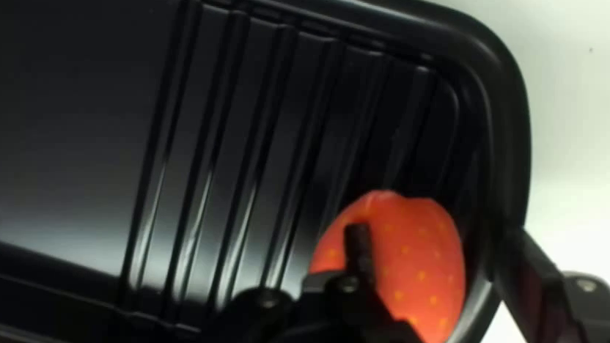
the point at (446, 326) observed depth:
6.2 in.
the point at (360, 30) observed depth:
6.5 in.
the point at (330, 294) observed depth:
4.8 in.
